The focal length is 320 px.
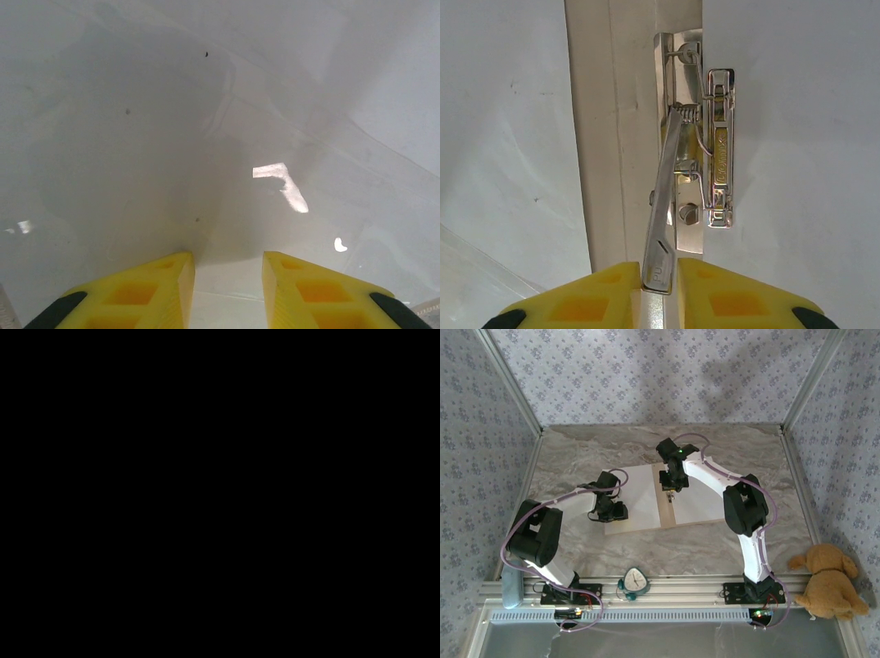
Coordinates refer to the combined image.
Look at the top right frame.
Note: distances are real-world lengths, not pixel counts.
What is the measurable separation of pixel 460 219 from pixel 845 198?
7.77 inches

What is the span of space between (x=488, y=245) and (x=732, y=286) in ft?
0.518

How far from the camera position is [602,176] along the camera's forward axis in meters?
0.155

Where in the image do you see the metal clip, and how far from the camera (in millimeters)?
(718, 149), 139 millimeters

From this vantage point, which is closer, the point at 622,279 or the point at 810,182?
the point at 622,279

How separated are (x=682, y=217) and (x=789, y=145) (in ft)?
0.192

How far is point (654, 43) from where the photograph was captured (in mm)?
132

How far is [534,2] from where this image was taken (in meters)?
0.135

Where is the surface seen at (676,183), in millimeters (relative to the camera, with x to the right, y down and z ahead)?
(8, 9, 150)

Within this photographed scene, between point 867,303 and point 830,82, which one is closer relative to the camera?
point 830,82

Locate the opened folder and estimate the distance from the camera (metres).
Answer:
[602,105], 0.144 metres

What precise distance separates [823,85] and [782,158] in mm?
34

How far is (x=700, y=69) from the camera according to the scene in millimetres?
132

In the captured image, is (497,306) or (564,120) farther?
(497,306)

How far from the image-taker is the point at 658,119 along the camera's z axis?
14.1 cm

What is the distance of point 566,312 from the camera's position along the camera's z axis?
0.070 metres

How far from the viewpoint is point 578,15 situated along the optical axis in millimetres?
134

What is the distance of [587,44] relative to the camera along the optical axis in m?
0.137

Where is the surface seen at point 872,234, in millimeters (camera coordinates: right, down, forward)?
(95, 31, 143)
